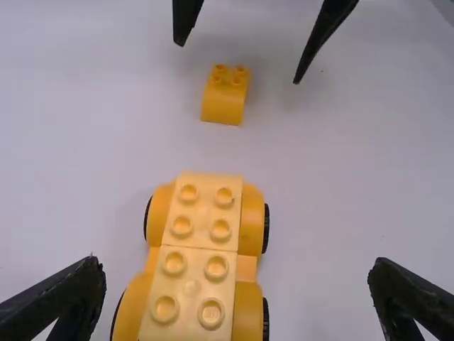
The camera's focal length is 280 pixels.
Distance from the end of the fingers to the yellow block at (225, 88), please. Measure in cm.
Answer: 14.6 cm
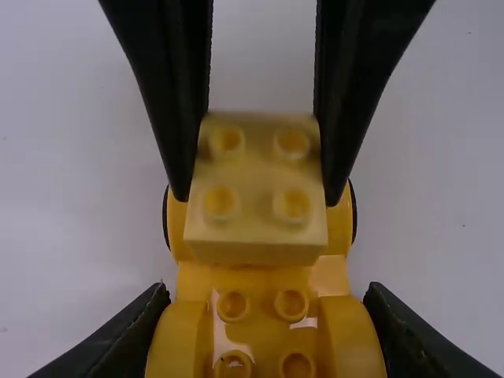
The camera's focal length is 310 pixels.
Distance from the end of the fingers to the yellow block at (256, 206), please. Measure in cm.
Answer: 3.7 cm
